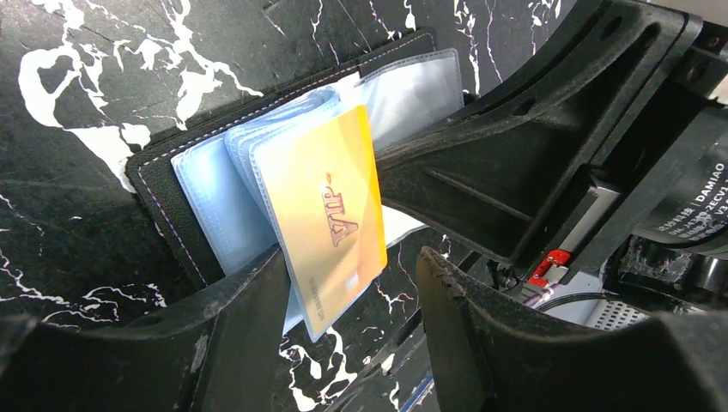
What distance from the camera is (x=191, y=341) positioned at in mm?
64

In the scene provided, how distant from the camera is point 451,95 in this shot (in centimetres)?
19.2

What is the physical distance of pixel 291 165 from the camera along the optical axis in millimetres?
126

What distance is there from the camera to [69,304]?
117mm

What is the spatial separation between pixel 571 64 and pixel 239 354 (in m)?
0.134

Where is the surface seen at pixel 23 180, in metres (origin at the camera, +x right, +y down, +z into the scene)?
(-0.093, -0.008, 0.102)

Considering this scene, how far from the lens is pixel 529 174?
145mm

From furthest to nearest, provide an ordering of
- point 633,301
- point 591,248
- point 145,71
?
1. point 633,301
2. point 591,248
3. point 145,71

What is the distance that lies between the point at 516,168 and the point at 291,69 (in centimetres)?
9.7

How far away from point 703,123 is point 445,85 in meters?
0.107

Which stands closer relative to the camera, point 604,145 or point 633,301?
point 604,145

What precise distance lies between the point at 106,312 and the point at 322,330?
0.268 ft

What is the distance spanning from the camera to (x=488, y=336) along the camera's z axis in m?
0.069

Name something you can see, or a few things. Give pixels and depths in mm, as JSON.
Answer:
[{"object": "card holder", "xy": [163, 197], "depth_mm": 123}, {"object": "gold credit card", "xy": [331, 215], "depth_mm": 148}]

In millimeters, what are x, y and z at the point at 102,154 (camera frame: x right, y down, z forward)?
(-78, -17, 112)

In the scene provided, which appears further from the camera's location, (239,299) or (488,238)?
(488,238)

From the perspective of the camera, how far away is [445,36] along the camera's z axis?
0.664 feet

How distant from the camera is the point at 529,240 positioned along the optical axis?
0.494 feet
